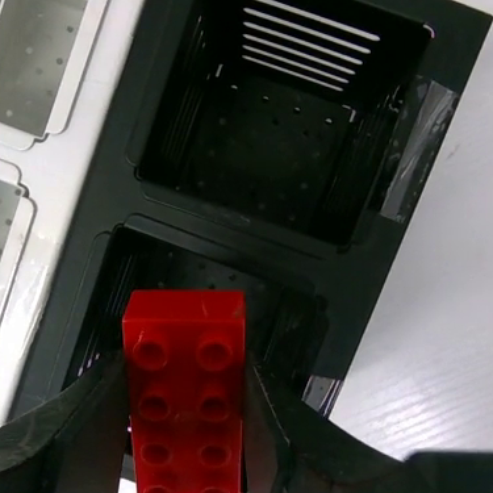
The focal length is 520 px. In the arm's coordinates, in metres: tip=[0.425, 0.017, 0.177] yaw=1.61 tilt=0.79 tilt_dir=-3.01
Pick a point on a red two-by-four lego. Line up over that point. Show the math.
Red two-by-four lego: pixel (186, 395)
Going straight down, the gripper lands at: (184, 364)
Offset right in the image ≈ 0.002 m
Offset up in the image ≈ -0.006 m
Image right, in the arm's axes = (cos(yaw), sin(yaw)) = (cos(1.61), sin(1.61)) = (-0.039, 0.999)
Image up, in the arm's axes = (-sin(yaw), cos(yaw)) = (-0.999, -0.039)
Move = offset right × image right + offset up × image up = 0.002 × (-0.039, 0.999) + (-0.006) × (-0.999, -0.039) = (0.006, 0.002) m
New position = tip + move = (0.425, 0.017) + (0.006, 0.002) = (0.431, 0.019) m
Length of the move = √(0.006² + 0.002²) = 0.006 m
Lined up already (within 0.02 m)? 0.006 < 0.02, so yes
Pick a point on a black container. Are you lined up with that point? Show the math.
Black container: pixel (213, 229)
Going straight down, the gripper lands at: (184, 364)
Offset right in the image ≈ 0.007 m
Offset up in the image ≈ 0.041 m
Image right, in the arm's axes = (cos(yaw), sin(yaw)) = (cos(1.61), sin(1.61)) = (-0.039, 0.999)
Image up, in the arm's axes = (-sin(yaw), cos(yaw)) = (-0.999, -0.039)
Move = offset right × image right + offset up × image up = 0.007 × (-0.039, 0.999) + 0.041 × (-0.999, -0.039) = (-0.041, 0.005) m
New position = tip + move = (0.425, 0.017) + (-0.041, 0.005) = (0.384, 0.022) m
Length of the move = √((-0.041)² + 0.005²) = 0.041 m
Lined up (within 0.02 m)? 0.041 ≥ 0.02, so no
